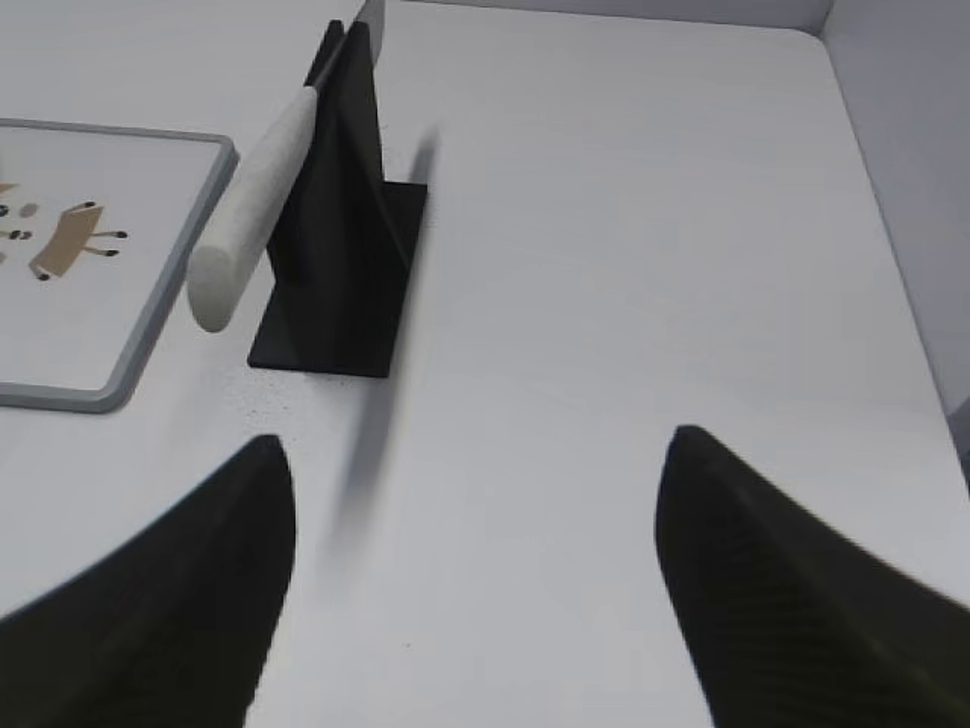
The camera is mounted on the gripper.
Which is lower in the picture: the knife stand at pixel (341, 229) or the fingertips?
The fingertips.
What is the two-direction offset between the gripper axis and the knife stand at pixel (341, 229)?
Left: 0.069 metres and down: 0.040 metres.
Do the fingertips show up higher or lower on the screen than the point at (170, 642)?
Higher.
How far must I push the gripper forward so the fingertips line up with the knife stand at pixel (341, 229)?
About 0.290 metres.
